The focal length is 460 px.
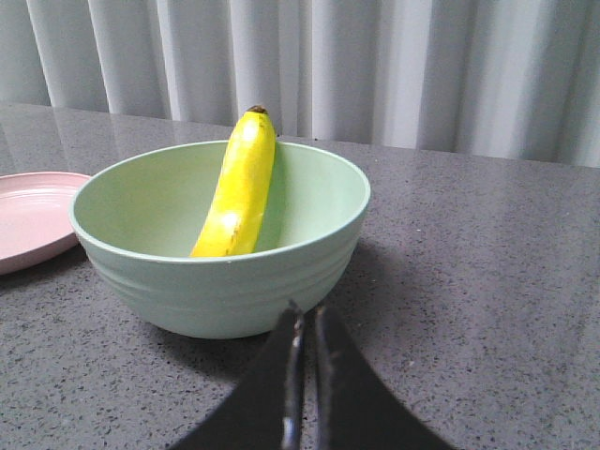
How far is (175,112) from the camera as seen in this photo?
823mm

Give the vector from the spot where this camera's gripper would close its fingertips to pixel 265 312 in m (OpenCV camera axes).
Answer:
(-0.022, 0.024, 0.144)

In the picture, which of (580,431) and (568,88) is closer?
(580,431)

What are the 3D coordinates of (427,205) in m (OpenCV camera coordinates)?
(0.136, -0.010, 0.507)

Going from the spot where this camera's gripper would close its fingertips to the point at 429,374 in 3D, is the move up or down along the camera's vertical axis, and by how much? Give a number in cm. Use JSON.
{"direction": "down", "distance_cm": 6.8}

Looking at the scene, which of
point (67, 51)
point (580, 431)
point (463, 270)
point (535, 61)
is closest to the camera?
point (580, 431)

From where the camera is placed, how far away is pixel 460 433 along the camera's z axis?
0.25 meters

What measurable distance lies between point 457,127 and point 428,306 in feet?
1.34

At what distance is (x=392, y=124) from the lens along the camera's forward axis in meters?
0.70

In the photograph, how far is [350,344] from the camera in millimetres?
91

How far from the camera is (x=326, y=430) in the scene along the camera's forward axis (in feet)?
0.21

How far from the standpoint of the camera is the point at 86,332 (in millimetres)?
325

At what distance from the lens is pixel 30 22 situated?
88.0cm

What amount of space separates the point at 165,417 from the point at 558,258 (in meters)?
0.35

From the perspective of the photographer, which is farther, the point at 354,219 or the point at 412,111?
the point at 412,111

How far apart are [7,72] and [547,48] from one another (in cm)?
97.9

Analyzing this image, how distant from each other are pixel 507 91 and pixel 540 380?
0.45 metres

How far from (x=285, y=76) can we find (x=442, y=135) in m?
0.26

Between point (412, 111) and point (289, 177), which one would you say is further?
point (412, 111)

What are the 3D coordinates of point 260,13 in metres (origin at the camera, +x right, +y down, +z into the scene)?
(-0.065, -0.302, 0.692)

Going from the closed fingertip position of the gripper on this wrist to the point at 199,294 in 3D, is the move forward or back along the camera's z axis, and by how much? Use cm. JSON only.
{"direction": "forward", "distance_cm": 12.8}

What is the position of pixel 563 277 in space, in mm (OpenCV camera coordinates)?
(216, 51, 384)

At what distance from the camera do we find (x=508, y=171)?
0.60 meters

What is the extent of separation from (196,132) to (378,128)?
296 millimetres

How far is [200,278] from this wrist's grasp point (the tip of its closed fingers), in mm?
132

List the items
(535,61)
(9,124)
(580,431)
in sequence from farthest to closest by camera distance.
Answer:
(9,124) > (535,61) > (580,431)

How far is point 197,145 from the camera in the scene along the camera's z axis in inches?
15.59
